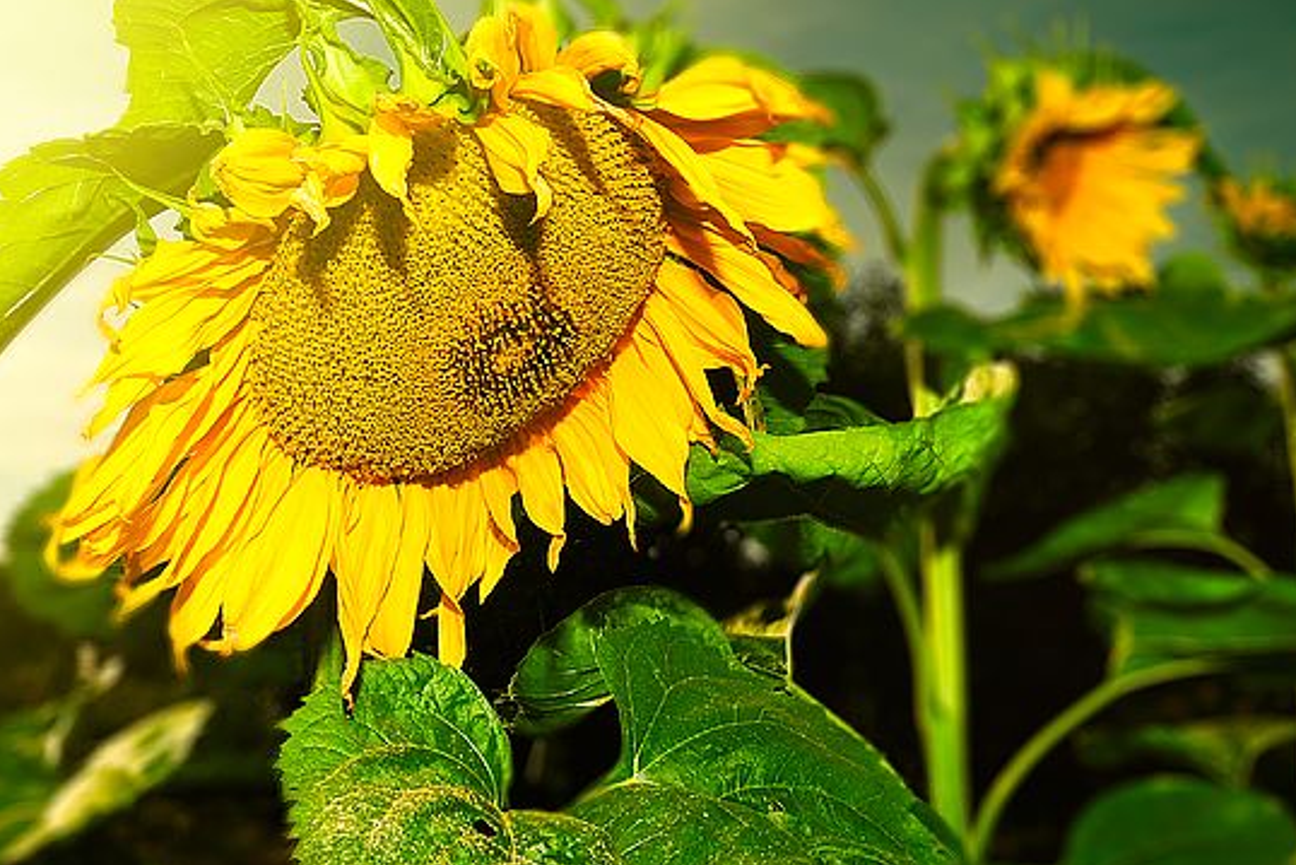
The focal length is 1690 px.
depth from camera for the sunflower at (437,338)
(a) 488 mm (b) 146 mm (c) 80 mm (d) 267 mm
a
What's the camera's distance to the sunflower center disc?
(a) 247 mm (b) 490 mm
b
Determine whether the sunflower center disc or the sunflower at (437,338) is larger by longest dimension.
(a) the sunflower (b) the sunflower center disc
a
